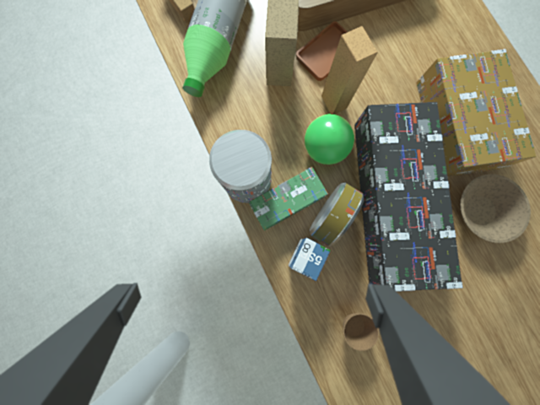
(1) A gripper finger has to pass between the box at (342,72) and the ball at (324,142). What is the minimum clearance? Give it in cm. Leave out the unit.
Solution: 2.0
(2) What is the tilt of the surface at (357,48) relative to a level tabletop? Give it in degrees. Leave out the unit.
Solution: 0
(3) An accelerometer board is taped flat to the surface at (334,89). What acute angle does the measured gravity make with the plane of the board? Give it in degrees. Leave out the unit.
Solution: 0
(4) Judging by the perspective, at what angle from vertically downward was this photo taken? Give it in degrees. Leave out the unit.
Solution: 8
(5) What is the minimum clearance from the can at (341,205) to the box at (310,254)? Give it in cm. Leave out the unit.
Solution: 0.6
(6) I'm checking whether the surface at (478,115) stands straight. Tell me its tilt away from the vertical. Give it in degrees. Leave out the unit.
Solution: 90
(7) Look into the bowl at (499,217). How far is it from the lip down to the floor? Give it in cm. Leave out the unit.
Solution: 3.0
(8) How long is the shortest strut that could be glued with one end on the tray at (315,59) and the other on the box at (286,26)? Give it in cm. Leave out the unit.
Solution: 0.6
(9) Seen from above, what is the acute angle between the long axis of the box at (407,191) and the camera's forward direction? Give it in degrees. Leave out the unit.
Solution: 1
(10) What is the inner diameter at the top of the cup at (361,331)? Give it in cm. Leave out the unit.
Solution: 4.4
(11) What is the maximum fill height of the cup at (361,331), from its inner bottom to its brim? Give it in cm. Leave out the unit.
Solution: 3.2
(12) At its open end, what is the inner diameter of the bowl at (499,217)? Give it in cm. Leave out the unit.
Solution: 9.0
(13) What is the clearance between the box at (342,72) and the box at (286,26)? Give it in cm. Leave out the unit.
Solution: 5.1
